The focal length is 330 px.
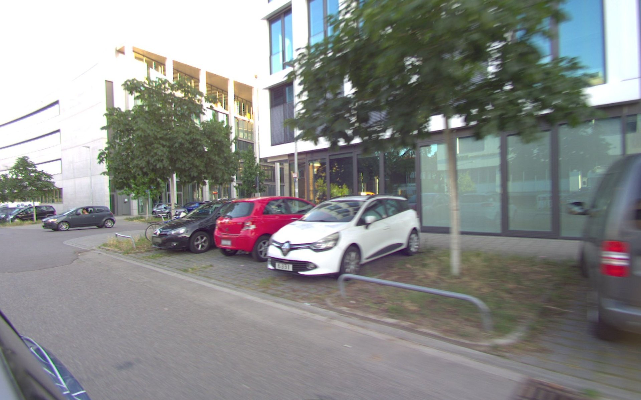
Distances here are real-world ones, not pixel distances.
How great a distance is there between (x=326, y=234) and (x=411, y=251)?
2854mm

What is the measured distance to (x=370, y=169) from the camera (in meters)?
20.5

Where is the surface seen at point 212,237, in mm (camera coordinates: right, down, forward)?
(-2571, 929, 8338)

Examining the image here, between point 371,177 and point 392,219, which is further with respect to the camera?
point 371,177

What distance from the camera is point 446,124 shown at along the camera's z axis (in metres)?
5.26

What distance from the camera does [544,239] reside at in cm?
887

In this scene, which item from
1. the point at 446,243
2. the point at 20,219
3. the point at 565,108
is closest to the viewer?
the point at 565,108

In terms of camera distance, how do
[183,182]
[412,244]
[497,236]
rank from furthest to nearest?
[183,182] → [497,236] → [412,244]

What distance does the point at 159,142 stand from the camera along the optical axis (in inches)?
436

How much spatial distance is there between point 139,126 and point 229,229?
5.20 metres

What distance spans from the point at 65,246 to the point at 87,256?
4.39 m

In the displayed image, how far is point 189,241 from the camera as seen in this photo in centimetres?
920

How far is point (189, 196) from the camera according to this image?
58.9 meters

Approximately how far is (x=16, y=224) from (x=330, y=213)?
1280 inches

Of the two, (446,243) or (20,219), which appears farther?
(20,219)

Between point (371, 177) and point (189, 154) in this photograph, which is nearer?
point (189, 154)

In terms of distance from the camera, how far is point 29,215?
30.7 m

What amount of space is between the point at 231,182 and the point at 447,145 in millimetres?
9209

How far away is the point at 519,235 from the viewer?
9583 millimetres

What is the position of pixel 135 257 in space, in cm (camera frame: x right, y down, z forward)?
(-515, 165, 955)

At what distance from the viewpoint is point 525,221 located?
9534 mm

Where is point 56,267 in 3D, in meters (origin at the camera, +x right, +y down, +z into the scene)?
(-6.57, 1.69, 8.46)

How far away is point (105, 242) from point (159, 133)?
5930mm
